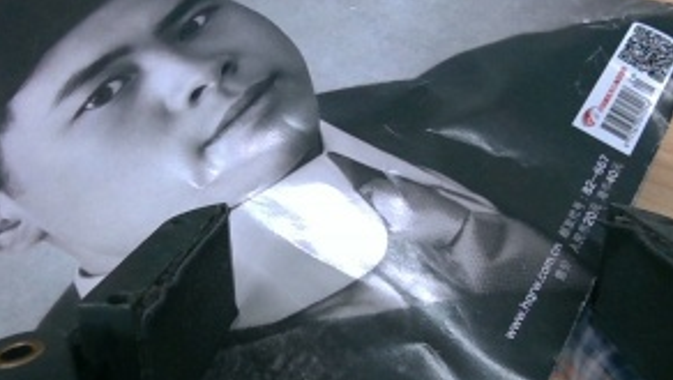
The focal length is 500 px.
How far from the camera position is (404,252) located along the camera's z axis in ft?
0.290

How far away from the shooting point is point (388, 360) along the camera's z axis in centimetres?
8.1

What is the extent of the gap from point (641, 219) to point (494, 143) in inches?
1.66

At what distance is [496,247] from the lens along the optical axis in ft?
0.325

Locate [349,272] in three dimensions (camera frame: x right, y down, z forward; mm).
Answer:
(2, 15, 89)

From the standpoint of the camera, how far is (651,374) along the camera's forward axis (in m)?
0.071

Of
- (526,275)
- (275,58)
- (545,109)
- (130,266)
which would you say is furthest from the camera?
(275,58)

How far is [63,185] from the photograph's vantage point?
0.117 meters

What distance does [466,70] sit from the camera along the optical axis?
0.126 meters

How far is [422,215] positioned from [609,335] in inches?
1.47

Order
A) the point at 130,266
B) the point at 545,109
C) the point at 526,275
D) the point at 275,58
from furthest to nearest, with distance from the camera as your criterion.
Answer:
the point at 275,58 → the point at 545,109 → the point at 526,275 → the point at 130,266

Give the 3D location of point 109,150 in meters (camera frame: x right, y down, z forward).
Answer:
(-0.053, -0.009, 0.121)

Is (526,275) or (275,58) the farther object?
(275,58)

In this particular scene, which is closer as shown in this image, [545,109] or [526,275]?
[526,275]

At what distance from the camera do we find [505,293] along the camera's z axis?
90mm

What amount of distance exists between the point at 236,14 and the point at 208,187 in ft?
0.235

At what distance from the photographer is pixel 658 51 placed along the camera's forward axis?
0.120 m

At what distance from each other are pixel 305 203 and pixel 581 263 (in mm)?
51

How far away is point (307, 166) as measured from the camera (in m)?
0.102

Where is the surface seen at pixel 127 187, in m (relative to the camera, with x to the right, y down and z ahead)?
(-0.045, 0.000, 0.113)

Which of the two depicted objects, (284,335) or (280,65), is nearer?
(284,335)

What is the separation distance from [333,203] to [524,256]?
0.134 feet

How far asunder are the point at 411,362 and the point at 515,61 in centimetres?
8.2
